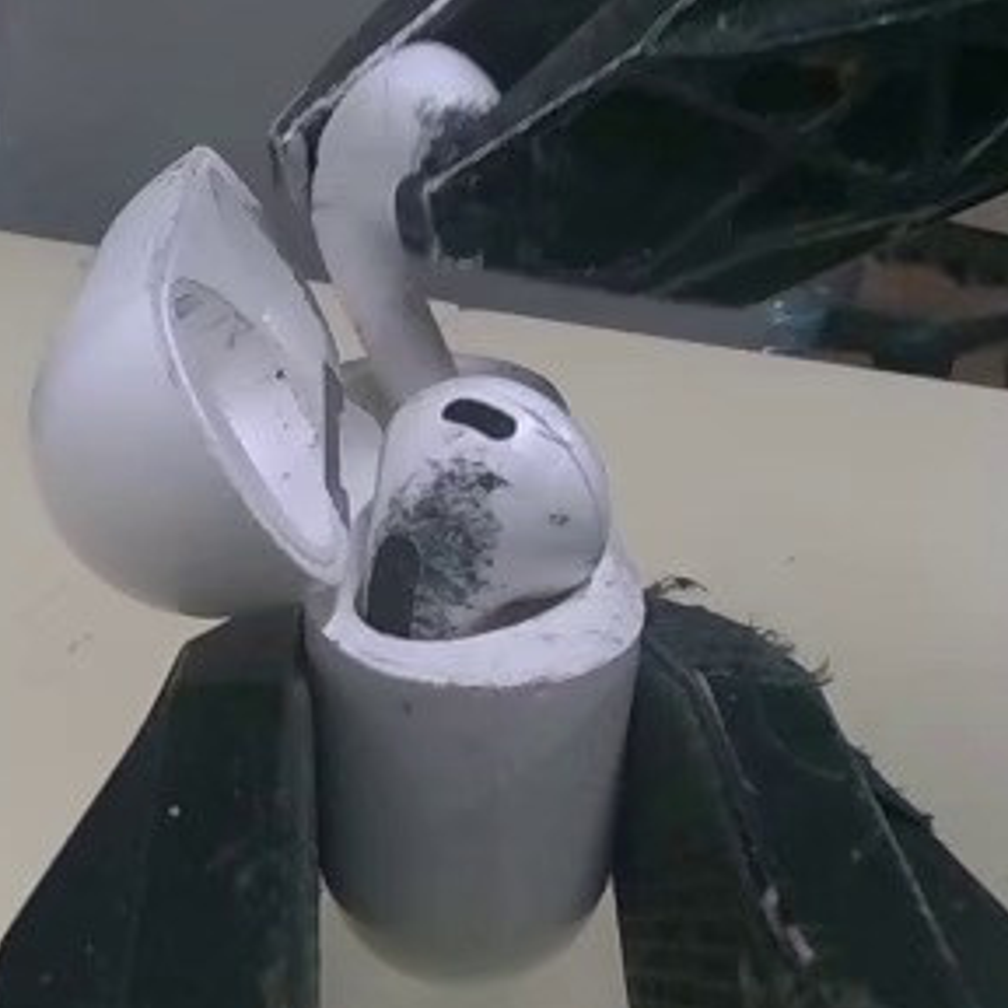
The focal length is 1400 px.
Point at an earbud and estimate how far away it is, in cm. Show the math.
Location: (491, 512)
Edge pixels: (484, 379), (484, 631)
Span in the image = 631 - 379 = 252 px
True span ≈ 1.4 cm
Depth = focal length · true span / span in the image = 1400 · 1.4 / 252 = 7.8 cm
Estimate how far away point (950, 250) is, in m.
0.13
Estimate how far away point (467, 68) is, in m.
0.10
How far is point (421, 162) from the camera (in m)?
0.09
